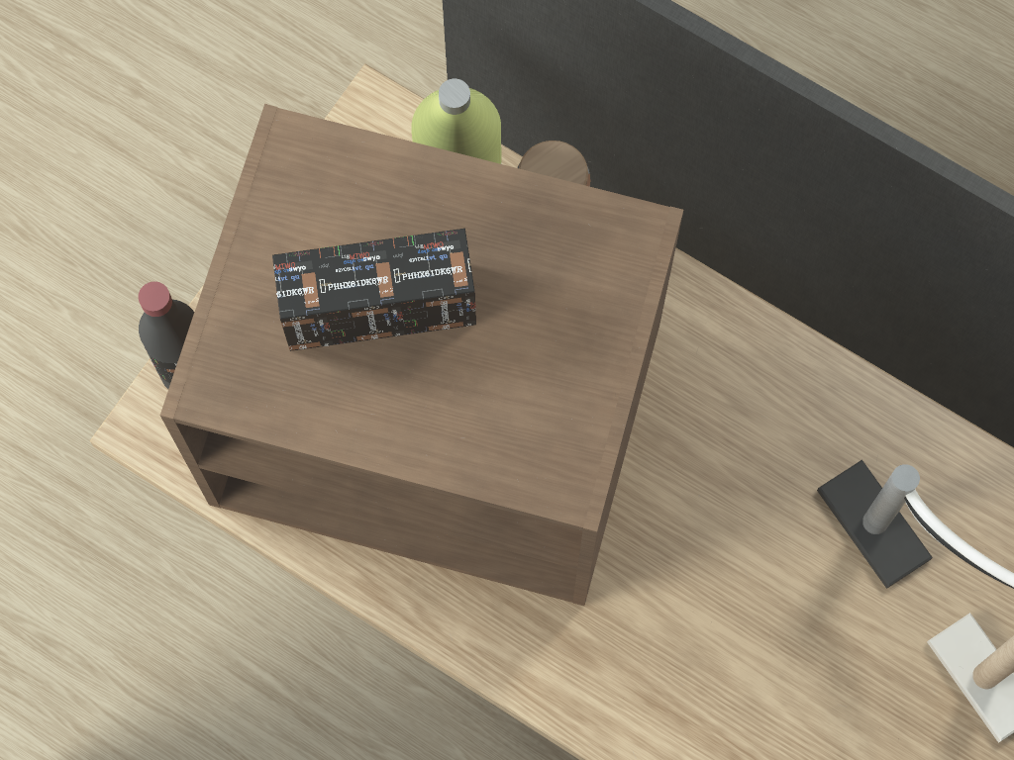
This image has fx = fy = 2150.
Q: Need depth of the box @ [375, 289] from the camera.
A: 1.86 m
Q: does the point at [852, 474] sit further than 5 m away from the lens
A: Nope
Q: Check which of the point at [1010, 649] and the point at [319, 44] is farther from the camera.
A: The point at [319, 44]
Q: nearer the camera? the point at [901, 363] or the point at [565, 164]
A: The point at [565, 164]
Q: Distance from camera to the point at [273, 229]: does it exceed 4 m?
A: Nope
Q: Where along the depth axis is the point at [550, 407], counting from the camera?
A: 1.92 m
